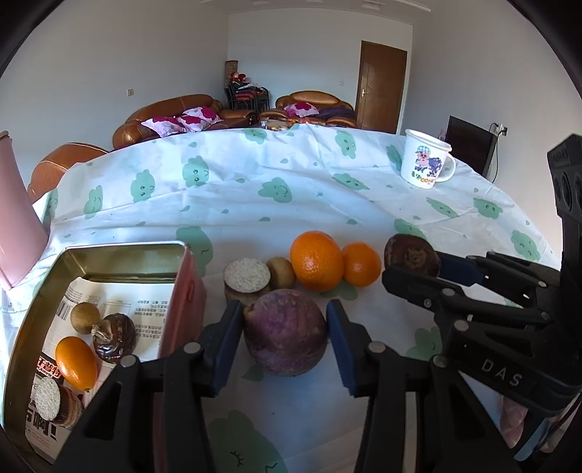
Of the point at <300, 334> and the point at <243, 72>, the one farther from the camera is the point at <243, 72>.
The camera sees the point at <381, 347> at a depth of 2.9 in.
Comparing the point at <286, 178> with the point at <274, 315>, the object at greater depth is the point at <286, 178>.
The real-world distance between the point at <381, 347> and the point at <374, 83> is approximately 179.5 in.
The distance between the lens and the point at <305, 324> is 4.0 in.
